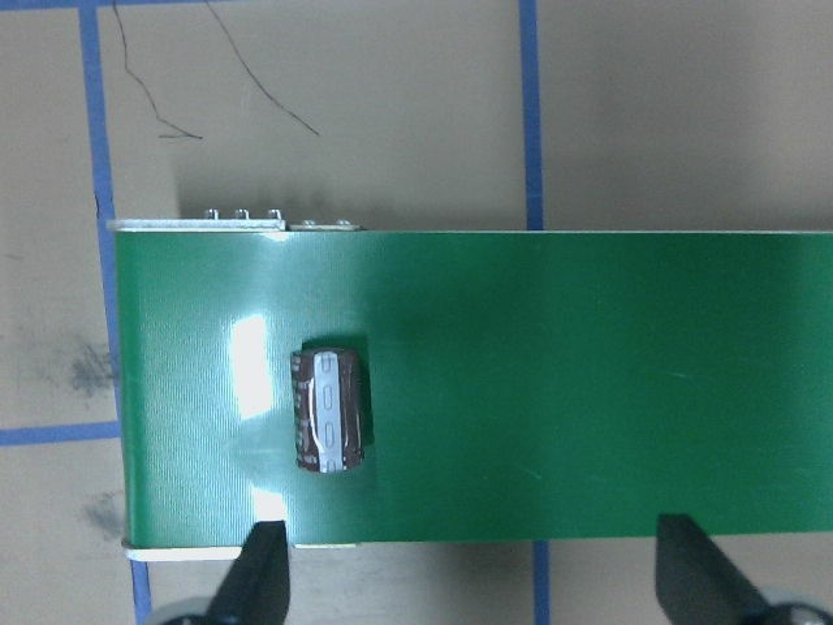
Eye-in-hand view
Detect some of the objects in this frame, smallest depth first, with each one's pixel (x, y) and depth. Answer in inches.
1. black cylindrical can: [326, 382]; 11.0 in
2. green rectangular board: [526, 386]; 11.6 in

